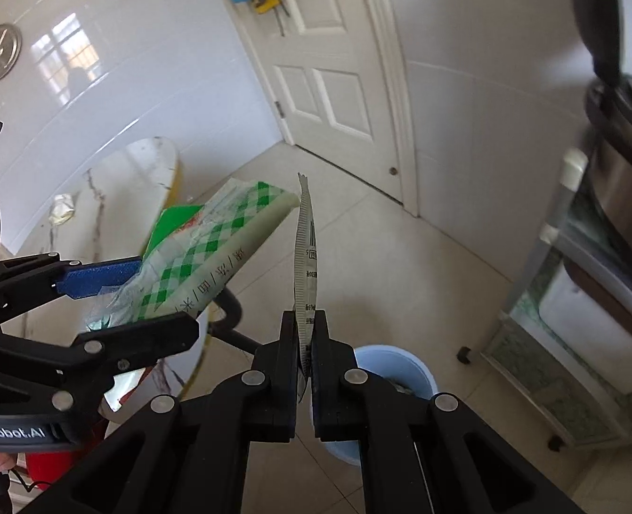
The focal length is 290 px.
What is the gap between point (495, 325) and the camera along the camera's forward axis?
47.1 centimetres

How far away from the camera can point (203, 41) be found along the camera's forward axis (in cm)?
105.0

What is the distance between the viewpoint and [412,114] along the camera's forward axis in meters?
0.727

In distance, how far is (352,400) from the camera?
7.0 centimetres

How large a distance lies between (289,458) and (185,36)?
5.678 feet

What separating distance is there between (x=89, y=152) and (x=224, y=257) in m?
1.469

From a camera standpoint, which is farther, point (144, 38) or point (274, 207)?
point (144, 38)

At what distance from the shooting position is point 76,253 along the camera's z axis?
0.870ft

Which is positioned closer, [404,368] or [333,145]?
[404,368]

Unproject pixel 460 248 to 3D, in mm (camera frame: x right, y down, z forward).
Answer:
(503, -27, 922)

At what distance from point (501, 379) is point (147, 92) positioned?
178.1cm

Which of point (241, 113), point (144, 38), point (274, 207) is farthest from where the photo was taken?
point (241, 113)

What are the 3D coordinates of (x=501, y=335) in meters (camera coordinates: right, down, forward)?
(0.366, 0.155, 0.471)

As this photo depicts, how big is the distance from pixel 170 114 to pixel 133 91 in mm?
237

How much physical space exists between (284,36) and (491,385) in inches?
54.67

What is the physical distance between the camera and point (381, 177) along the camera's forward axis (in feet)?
3.627

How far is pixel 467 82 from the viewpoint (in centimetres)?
50.2

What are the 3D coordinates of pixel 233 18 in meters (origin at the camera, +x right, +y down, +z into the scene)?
(-0.389, -1.178, 1.029)

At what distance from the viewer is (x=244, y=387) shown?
69 mm

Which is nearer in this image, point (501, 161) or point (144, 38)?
point (501, 161)

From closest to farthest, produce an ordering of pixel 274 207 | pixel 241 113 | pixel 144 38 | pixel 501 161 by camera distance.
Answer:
pixel 274 207, pixel 501 161, pixel 144 38, pixel 241 113

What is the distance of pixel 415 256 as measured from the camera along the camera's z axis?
3.149ft

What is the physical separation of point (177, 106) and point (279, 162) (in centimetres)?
62.4
